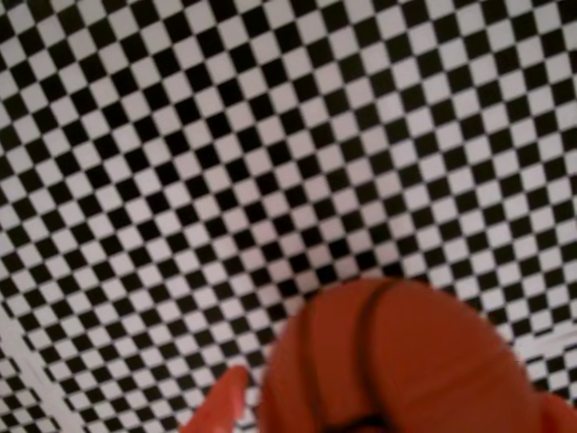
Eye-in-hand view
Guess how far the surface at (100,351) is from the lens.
Around 129 millimetres.
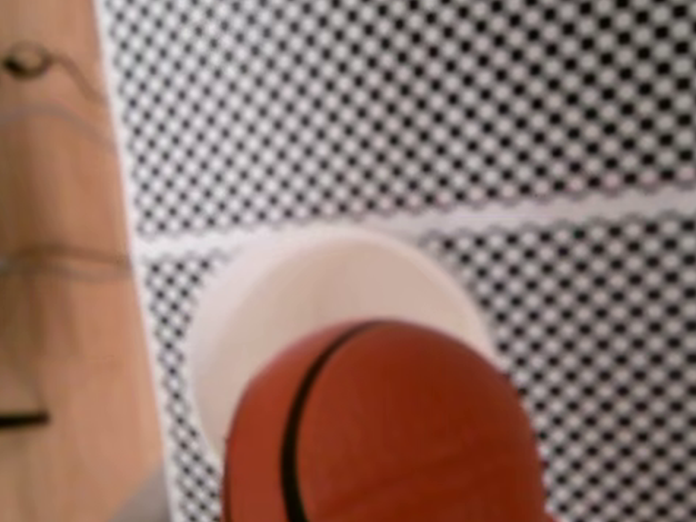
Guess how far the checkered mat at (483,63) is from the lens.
Around 221 millimetres.
